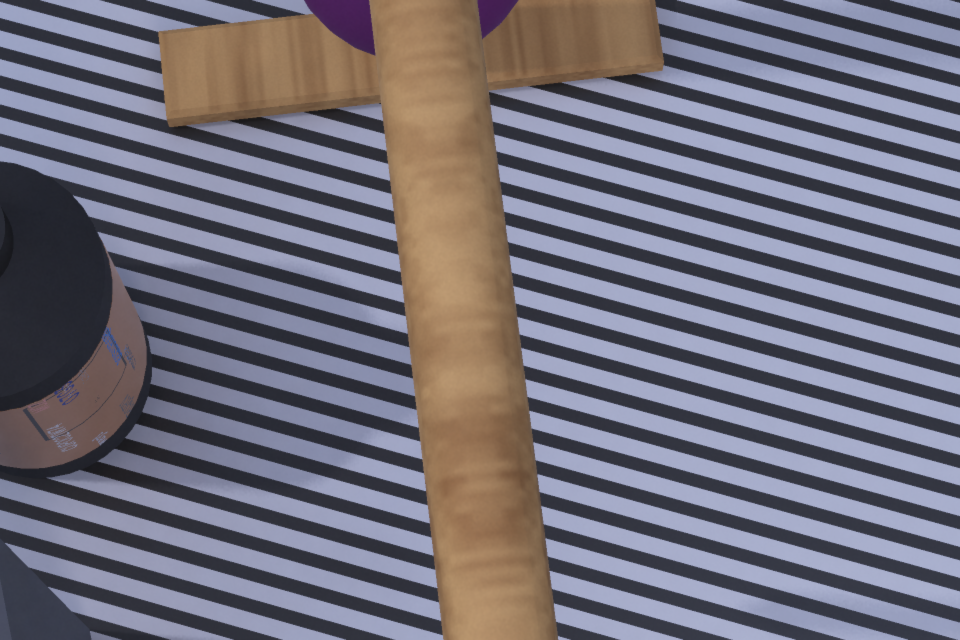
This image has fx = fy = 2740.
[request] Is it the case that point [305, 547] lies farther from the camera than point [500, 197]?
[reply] Yes.
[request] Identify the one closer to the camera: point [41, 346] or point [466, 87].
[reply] point [466, 87]
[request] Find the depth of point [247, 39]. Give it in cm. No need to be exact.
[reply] 88
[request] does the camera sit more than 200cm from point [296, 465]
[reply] No.
